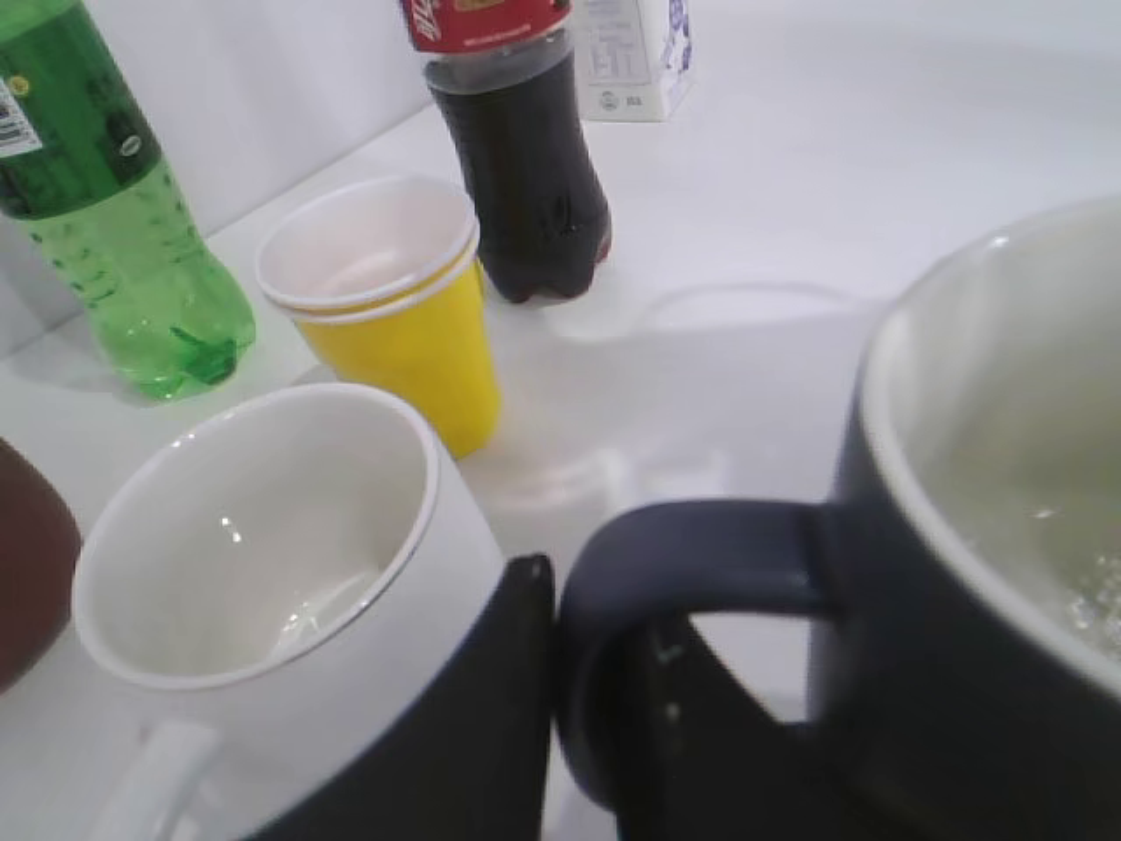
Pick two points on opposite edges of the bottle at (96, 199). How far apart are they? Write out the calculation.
True size: about 5.4 cm
Edge pixels: (31, 236), (164, 162)
Size in pixels = sqrt((164 - 31)^2 + (236 - 162)^2) = 152 px
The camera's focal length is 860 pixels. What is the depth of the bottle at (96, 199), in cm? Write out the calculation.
Depth = focal length * true size / size in pixels = 860 * 5.4 / 152 = 30.6 cm
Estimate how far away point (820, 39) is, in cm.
51.2
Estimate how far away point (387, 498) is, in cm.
22.9
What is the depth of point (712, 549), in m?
0.08
